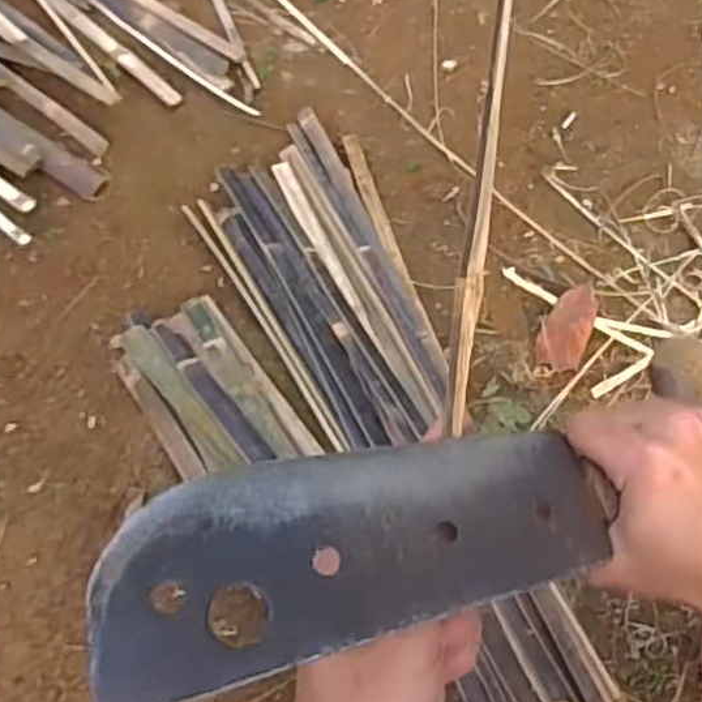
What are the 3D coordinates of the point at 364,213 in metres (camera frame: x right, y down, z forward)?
(0.028, -0.201, 1.153)

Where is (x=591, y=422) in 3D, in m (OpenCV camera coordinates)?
(0.115, 0.034, 0.356)

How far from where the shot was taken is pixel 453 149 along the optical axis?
1.188 meters

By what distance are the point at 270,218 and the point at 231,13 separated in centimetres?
52.2

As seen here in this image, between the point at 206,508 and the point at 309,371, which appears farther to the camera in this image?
the point at 309,371

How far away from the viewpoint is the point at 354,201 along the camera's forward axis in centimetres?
116.7

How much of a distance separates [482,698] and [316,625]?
614mm

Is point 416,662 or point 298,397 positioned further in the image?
point 298,397

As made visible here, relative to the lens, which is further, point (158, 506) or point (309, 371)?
point (309, 371)

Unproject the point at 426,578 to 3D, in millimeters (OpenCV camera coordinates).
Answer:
(30, 86, 298)

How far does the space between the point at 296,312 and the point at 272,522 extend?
0.787m

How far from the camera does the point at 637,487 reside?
33.1 centimetres

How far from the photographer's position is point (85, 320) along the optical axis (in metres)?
1.174

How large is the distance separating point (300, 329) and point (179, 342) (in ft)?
0.493

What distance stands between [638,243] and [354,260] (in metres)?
0.407

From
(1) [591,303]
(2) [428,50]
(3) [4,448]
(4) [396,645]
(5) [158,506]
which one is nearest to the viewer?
(5) [158,506]

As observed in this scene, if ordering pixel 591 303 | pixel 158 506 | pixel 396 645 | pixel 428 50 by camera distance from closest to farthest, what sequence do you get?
pixel 158 506 → pixel 396 645 → pixel 591 303 → pixel 428 50

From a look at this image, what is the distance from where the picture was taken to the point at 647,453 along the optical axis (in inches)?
12.87

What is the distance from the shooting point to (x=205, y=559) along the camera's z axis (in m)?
0.269

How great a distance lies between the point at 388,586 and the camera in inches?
11.39

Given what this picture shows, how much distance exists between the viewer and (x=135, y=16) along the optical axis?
144.8cm

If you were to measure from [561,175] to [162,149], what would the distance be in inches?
24.36

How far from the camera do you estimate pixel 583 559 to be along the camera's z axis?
333mm
